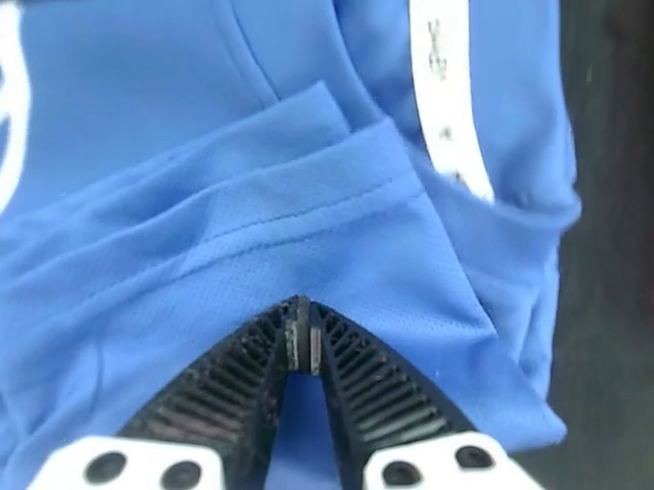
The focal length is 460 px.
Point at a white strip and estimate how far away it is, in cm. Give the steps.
Location: (445, 102)
Opposite edges: (417, 105), (471, 98)
Span in the image = sqrt((471 - 417)**2 + (105 - 98)**2) = 54 px
True span ~ 1.4 cm
Depth = focal length * true span / span in the image = 460 * 1.4 / 54 = 11.9 cm
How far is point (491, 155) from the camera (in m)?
0.121
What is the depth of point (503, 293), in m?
0.125
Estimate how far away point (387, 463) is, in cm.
7.5
